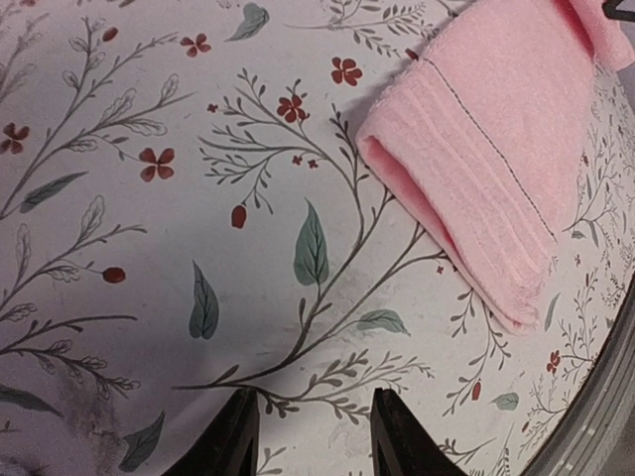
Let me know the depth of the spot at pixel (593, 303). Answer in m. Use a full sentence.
Looking through the camera, the spot at pixel (593, 303) is about 0.214 m away.

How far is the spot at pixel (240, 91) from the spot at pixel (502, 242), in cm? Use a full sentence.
From the spot at pixel (240, 91) to the spot at pixel (502, 242) it is 14.7 cm.

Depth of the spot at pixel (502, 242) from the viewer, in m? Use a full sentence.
From the lens, the spot at pixel (502, 242) is about 0.160 m away.

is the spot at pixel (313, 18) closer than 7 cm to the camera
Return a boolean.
false

